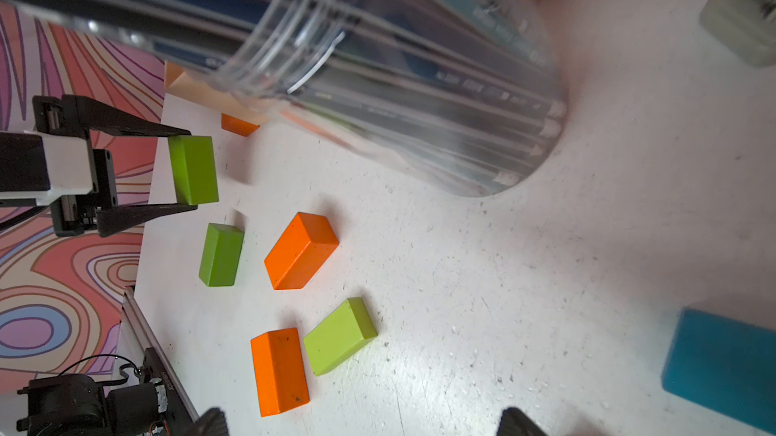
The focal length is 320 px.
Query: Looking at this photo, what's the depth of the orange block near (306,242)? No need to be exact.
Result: 24 cm
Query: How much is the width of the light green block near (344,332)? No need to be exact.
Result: 3 cm
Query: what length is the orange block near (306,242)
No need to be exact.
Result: 7 cm
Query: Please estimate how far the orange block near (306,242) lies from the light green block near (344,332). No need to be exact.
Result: 7 cm
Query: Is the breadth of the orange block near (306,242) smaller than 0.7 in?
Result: No
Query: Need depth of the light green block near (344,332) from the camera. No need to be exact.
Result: 23 cm
